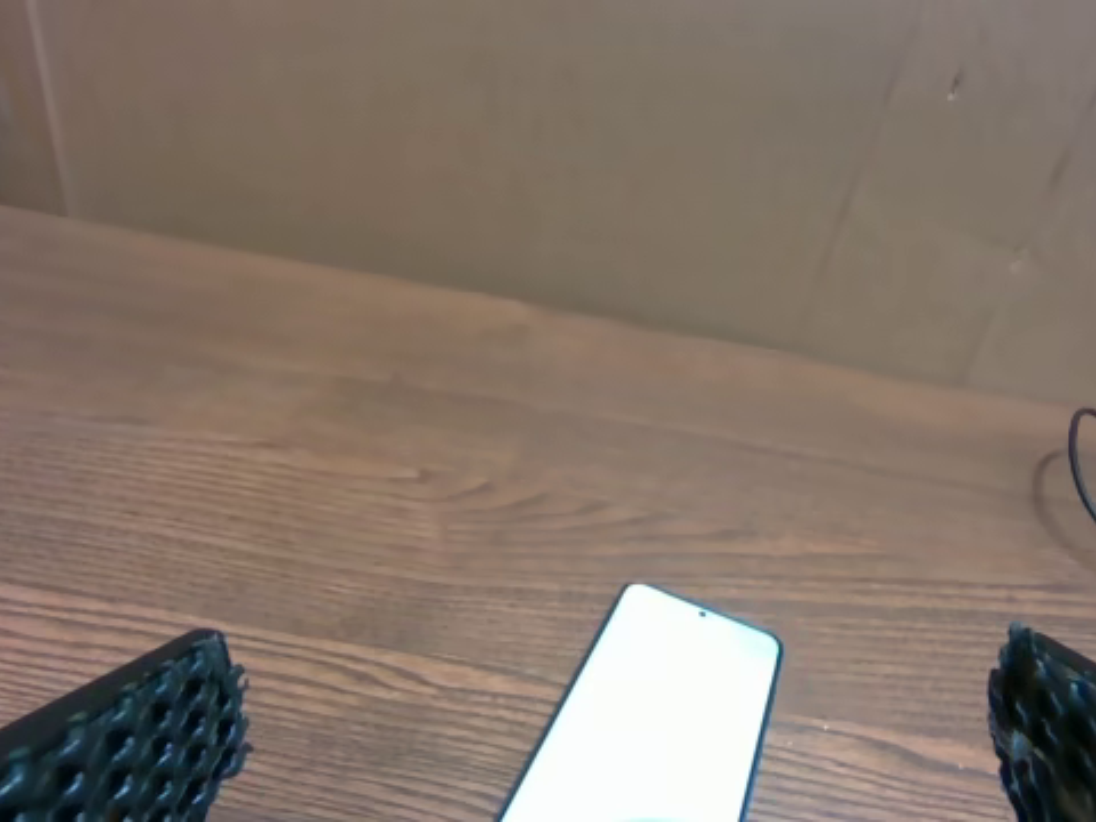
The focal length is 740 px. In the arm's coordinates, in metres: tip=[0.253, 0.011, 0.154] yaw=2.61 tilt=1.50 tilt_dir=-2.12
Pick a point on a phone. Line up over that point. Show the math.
Phone: pixel (647, 754)
Spot straight below the gripper: below the image
Offset right in the image ~ 0.050 m
Offset up in the image ~ 0.102 m
Image right, in the arm's axes = (cos(yaw), sin(yaw)) = (cos(2.61), sin(2.61)) = (-0.862, 0.507)
Image up, in the arm's axes = (-sin(yaw), cos(yaw)) = (-0.507, -0.862)
Move = offset right * image right + offset up * image up = 0.050 * (-0.862, 0.507) + 0.102 * (-0.507, -0.862) = (-0.095, -0.063) m
Goal = tip + move = (0.253, 0.011) + (-0.095, -0.063) = (0.158, -0.052) m
Length of the move = sqrt((-0.095)**2 + (-0.063)**2) = 0.114 m
Lined up already (within 0.02 m)? 0.114 >= 0.02, so no
